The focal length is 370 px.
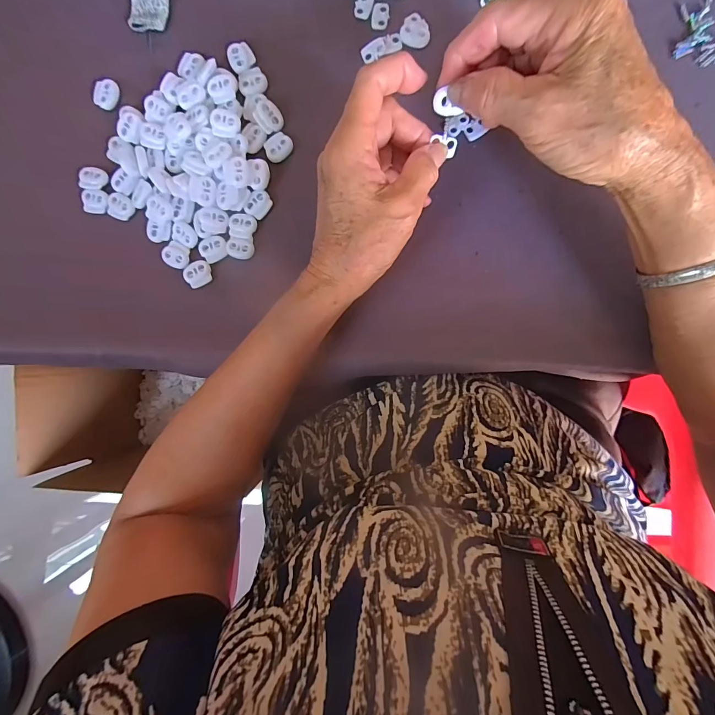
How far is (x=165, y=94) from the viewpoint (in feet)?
0.946

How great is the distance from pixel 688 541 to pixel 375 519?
286 millimetres

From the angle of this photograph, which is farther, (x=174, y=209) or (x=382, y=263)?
(x=174, y=209)

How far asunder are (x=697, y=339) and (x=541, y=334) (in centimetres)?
9.0

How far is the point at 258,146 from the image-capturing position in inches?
11.44

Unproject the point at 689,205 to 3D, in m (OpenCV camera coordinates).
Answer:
(0.171, -0.078, 0.188)

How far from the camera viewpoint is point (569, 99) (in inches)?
7.07

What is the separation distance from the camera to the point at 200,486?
0.848 ft

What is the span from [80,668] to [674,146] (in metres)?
0.366

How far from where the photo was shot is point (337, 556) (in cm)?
18.5

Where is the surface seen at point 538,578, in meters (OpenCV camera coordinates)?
(0.087, 0.107, 0.174)

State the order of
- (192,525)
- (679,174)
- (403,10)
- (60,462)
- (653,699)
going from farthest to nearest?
(60,462) → (403,10) → (192,525) → (679,174) → (653,699)

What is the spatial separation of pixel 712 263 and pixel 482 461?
172 millimetres

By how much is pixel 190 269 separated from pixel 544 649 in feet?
1.045

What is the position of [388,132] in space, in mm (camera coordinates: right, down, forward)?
(20, -141, 232)

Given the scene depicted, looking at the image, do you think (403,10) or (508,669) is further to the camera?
(403,10)

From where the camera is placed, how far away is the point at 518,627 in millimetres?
153

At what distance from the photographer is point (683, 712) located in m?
0.131

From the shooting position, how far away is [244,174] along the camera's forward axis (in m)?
0.277

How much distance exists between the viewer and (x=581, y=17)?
0.170 metres

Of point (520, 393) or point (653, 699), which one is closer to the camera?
point (653, 699)

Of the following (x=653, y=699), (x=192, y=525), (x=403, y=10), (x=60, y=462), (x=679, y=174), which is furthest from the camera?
(x=60, y=462)

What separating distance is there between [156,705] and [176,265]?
0.877ft
